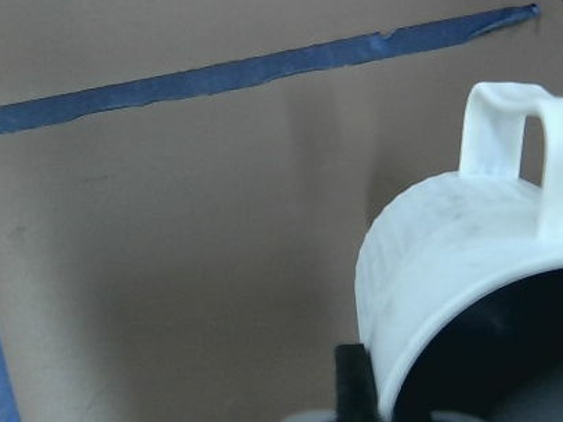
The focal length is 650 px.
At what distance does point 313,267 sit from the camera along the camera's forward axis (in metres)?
0.257

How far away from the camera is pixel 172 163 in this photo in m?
0.251

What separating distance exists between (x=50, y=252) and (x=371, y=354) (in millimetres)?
155

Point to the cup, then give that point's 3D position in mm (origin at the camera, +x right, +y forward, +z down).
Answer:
(516, 264), at (48, 131, 11)

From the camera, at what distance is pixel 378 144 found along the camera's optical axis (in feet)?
0.815

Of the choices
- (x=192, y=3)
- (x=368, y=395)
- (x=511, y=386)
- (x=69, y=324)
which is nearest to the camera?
(x=368, y=395)

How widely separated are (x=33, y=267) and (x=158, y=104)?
0.261 ft

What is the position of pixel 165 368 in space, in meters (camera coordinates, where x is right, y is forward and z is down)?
(-0.046, 0.264, 0.063)

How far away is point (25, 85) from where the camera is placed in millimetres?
246

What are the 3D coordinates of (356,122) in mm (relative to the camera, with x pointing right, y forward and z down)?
(29, 248, -34)

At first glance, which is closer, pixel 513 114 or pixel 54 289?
pixel 513 114

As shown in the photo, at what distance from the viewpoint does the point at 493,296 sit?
0.688 feet

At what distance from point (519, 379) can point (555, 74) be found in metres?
0.119

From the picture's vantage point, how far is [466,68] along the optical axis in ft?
0.799

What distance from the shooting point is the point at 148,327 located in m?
0.261

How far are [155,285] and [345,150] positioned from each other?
0.300 feet

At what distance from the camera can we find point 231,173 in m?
0.252

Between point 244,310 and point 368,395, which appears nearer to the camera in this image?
point 368,395
